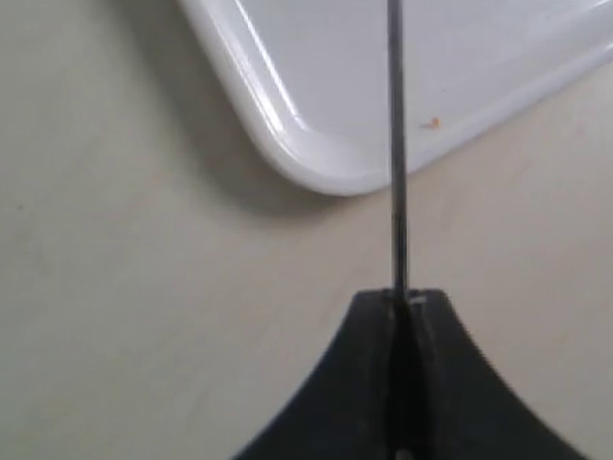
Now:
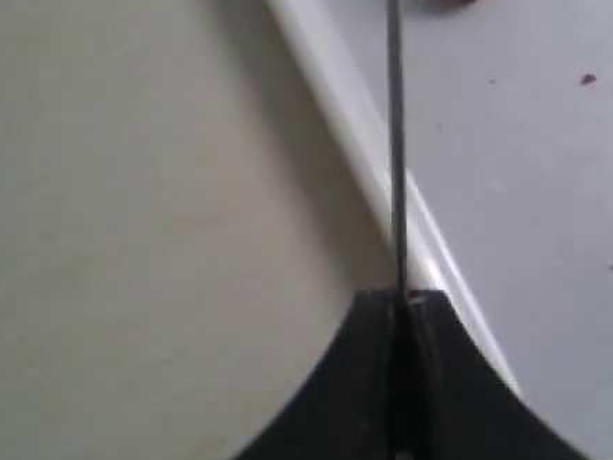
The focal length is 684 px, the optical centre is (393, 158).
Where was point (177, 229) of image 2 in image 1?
out of view
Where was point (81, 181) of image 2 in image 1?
out of view
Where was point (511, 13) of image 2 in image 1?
out of view
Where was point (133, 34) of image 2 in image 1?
out of view
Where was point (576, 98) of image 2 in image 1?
out of view
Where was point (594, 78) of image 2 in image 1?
out of view
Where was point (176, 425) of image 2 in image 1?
out of view
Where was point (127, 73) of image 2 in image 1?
out of view
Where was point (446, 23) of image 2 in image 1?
out of view
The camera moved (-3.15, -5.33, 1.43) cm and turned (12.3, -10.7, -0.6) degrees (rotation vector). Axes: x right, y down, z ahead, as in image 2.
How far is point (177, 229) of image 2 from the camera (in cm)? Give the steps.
Same point in image 1: out of view, so can't triangulate
Depth ≈ 19.1 cm
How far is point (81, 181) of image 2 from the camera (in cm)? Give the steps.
Same point in image 1: out of view, so can't triangulate
Depth ≈ 18.9 cm
